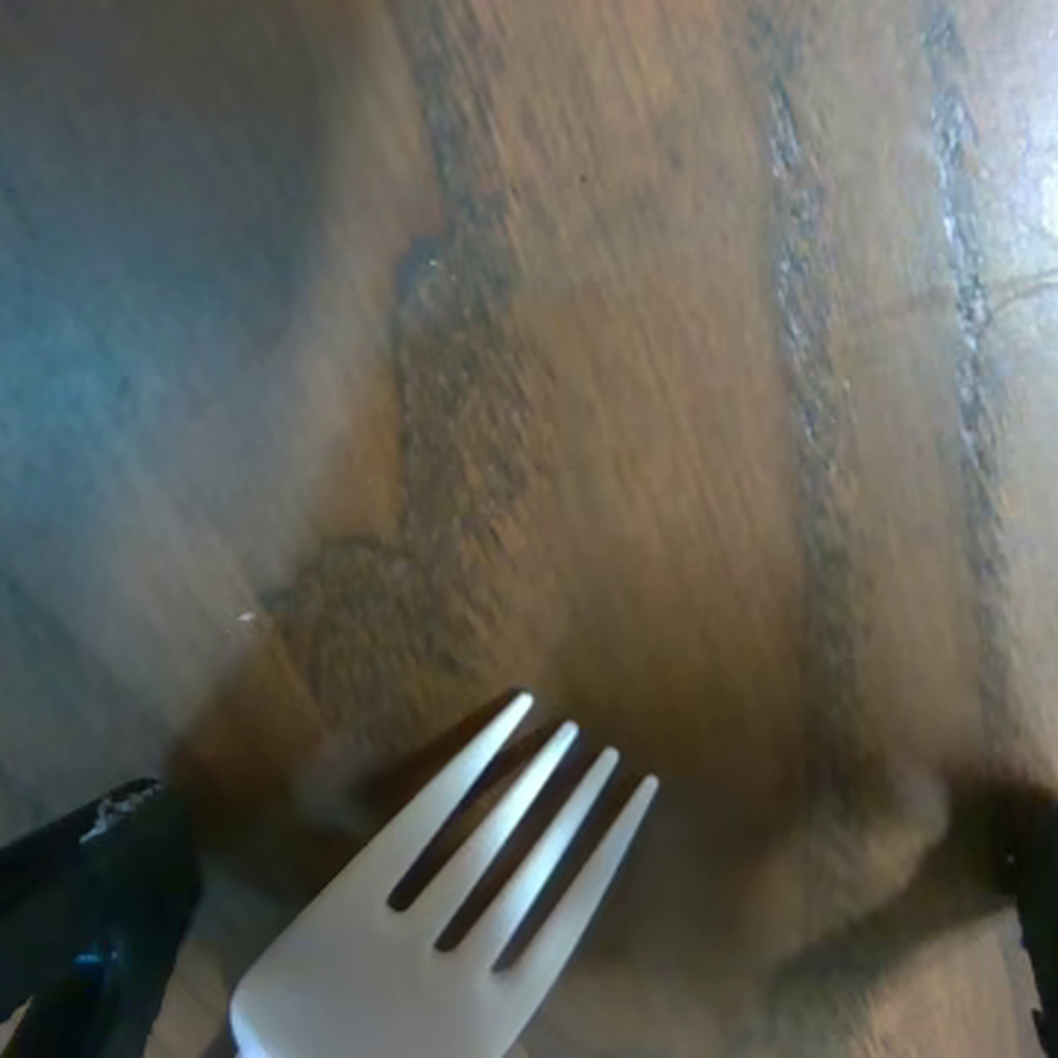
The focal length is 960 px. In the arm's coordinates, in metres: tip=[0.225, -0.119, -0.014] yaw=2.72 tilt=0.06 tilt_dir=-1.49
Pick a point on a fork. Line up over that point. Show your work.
Fork: at (351, 994)
Going straight down, the gripper lands at: (592, 865)
Offset right in the picture ~ -0.023 m
Offset up in the picture ~ -0.009 m
Picture right, in the arm's axes = (cos(yaw), sin(yaw)) = (cos(2.72), sin(2.72)) = (-0.912, 0.409)
Picture up, in the arm's axes = (-sin(yaw), cos(yaw)) = (-0.409, -0.912)
Move = offset right * picture right + offset up * picture up = -0.023 * (-0.912, 0.409) + (-0.009) * (-0.409, -0.912) = (0.025, -0.001) m
Target = tip + move = (0.225, -0.119) + (0.025, -0.001) = (0.250, -0.120) m
Distance to move = sqrt(0.025**2 + (-0.001)**2) = 0.025 m
Lined up before moving (within 0.02 m)? 0.025 >= 0.02, so no
